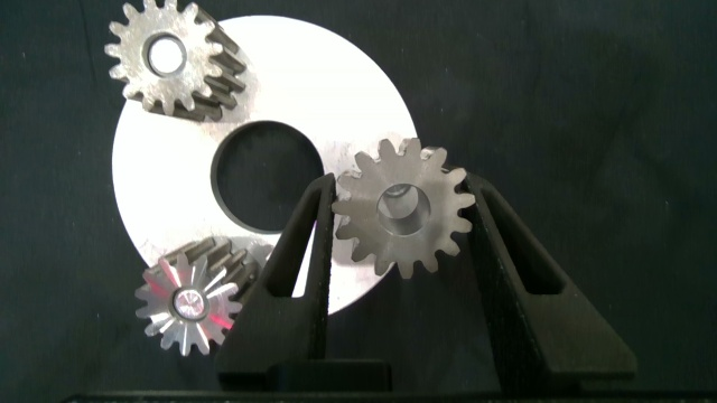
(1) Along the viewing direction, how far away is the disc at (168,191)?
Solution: About 16.3 centimeters from the camera.
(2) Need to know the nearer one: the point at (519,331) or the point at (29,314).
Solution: The point at (519,331) is closer.
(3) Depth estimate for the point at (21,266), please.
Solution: Maybe 17.5 centimeters.
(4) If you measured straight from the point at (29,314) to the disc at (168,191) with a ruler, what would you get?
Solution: I'd say 9.8 centimeters.
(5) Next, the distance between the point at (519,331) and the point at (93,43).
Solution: I'd say 20.1 centimeters.
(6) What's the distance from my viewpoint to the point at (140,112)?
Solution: The camera is 15.8 centimeters from the point at (140,112).
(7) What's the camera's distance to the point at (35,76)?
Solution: 16.3 centimeters, roughly.
